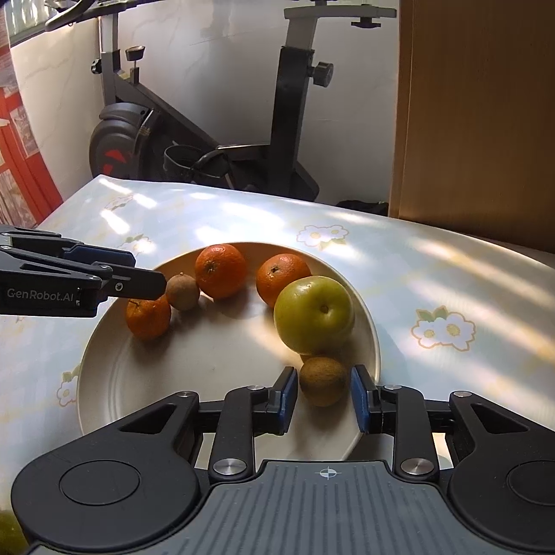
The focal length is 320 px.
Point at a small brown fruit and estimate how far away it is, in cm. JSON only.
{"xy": [322, 380], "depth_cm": 15.7}
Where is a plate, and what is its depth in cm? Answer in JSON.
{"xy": [99, 354], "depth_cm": 18.4}
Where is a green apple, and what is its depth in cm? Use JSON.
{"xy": [314, 314], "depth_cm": 16.9}
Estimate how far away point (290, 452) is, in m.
0.156
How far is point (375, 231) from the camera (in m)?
0.288
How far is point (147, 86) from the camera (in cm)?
87.0
